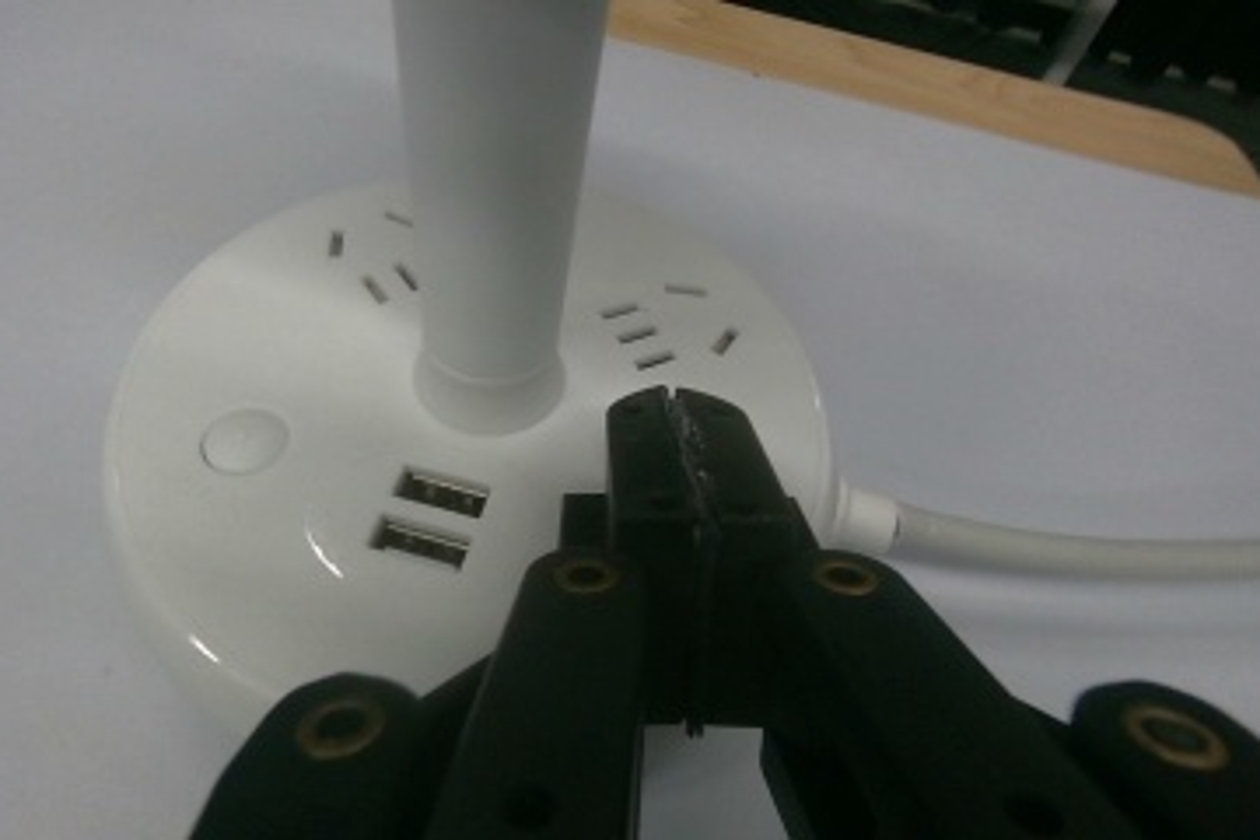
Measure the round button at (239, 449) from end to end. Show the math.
True span ≈ 1.0 cm
Endpoints: (228, 473), (258, 414)
Apparent span = √((258 − 228)² + (473 − 414)²) = 66 px
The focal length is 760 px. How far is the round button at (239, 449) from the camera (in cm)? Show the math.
Depth = focal length × true span ÷ apparent span = 760 × 1.0 ÷ 66 = 11.5 cm
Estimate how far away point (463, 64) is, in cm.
7.6
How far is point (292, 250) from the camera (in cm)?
13.8
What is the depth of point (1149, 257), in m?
0.23
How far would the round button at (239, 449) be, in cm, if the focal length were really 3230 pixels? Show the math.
Depth = focal length × true span ÷ apparent span = 3230 × 1.0 ÷ 66 = 48.9 cm
